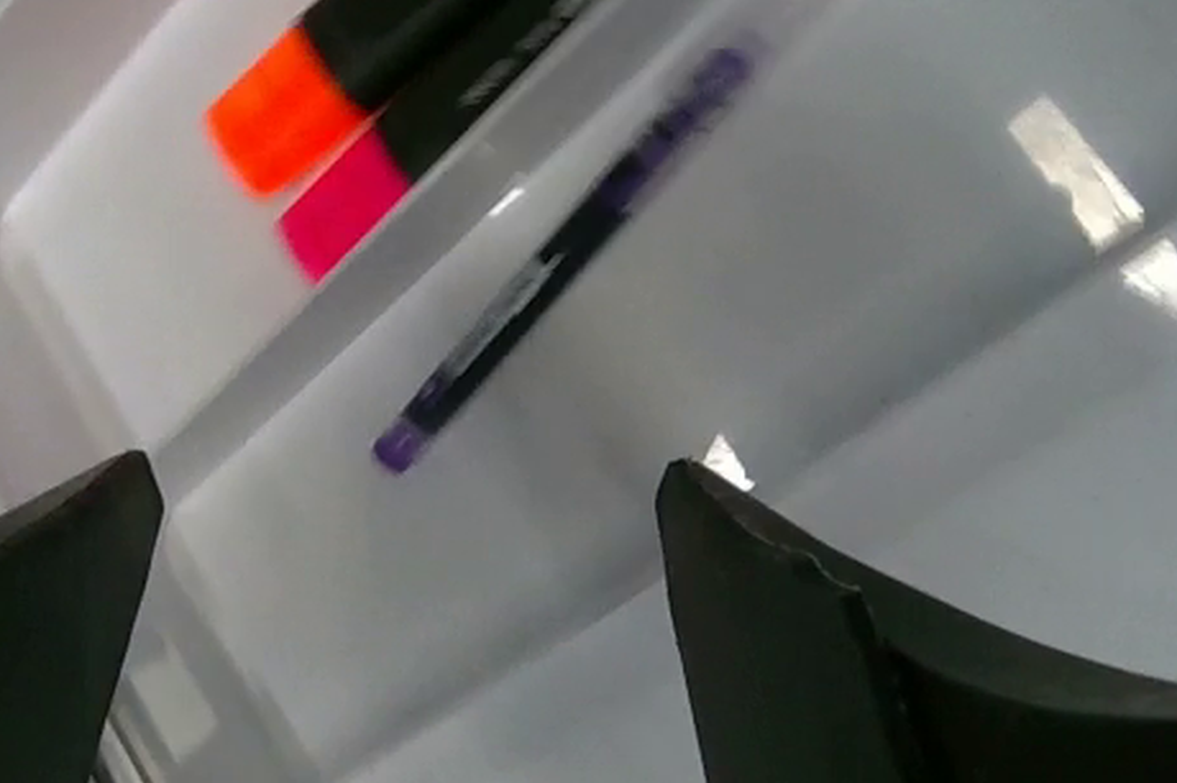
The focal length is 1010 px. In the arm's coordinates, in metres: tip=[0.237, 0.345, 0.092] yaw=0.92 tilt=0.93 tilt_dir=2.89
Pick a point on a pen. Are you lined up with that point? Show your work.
Pen: pixel (564, 267)
Where the gripper would land, going straight down: (562, 437)
Error right in the picture ≈ 0.002 m
Error up in the picture ≈ 0.035 m
Picture right, in the arm's axes = (cos(yaw), sin(yaw)) = (cos(0.92), sin(0.92)) = (0.606, 0.796)
Picture up, in the arm's axes = (-sin(yaw), cos(yaw)) = (-0.796, 0.606)
Move = error right × picture right + error up × picture up = 0.002 × (0.606, 0.796) + 0.035 × (-0.796, 0.606) = (-0.027, 0.023) m
Goal = tip + move = (0.237, 0.345) + (-0.027, 0.023) = (0.210, 0.368) m
Distance to move = √((-0.027)² + 0.023²) = 0.035 m
Lined up (within 0.02 m)? 0.035 ≥ 0.02, so no
